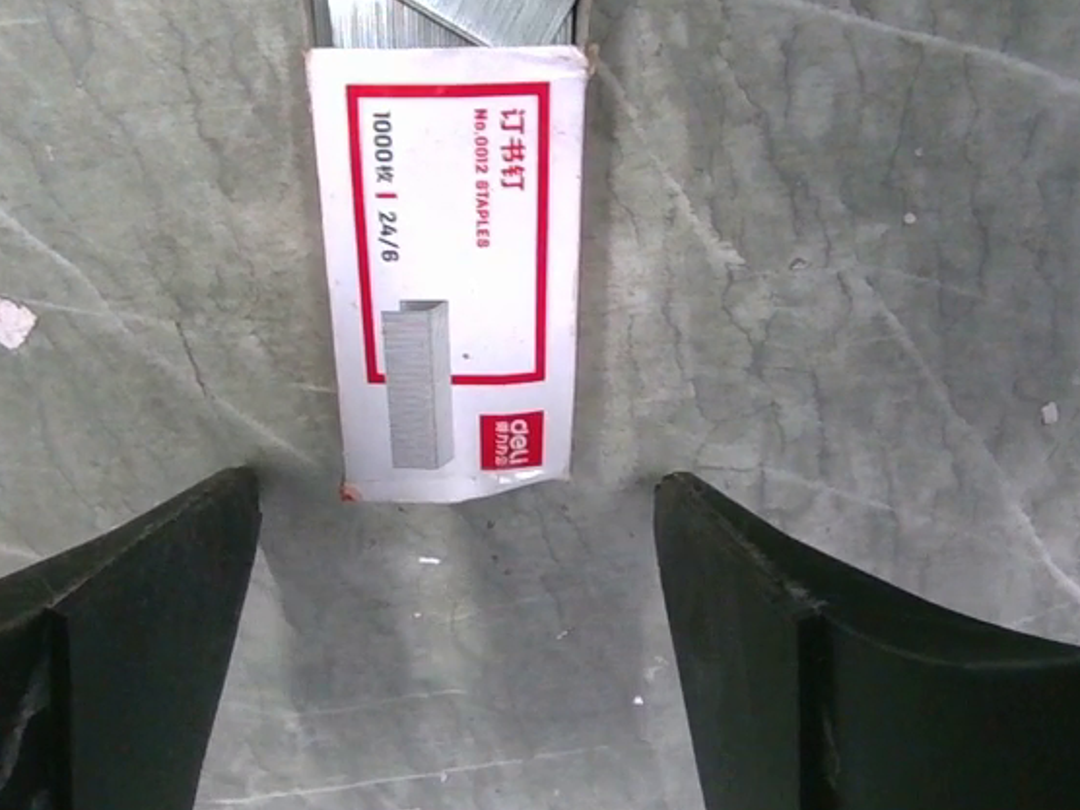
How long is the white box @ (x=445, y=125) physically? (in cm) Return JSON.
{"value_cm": 6.8}
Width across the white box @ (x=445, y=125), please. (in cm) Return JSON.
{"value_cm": 3.7}
